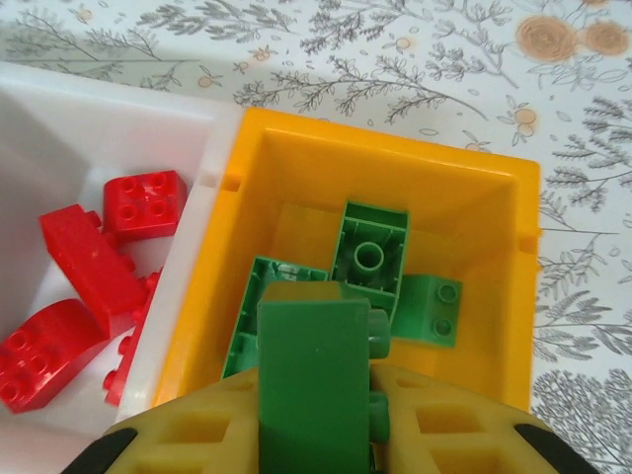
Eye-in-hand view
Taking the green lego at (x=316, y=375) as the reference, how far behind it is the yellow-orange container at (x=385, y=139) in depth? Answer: 8.4 cm
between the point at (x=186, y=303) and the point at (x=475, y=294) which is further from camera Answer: The point at (x=475, y=294)
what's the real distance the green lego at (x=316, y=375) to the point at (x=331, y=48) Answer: 24.5 cm
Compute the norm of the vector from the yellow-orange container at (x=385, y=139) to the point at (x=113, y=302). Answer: 14.3 cm
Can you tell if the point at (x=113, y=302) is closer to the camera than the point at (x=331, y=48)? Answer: Yes
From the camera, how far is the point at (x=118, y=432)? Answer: 6.2 cm
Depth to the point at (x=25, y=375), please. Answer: 18.0 cm
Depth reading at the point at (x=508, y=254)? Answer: 14.3 cm
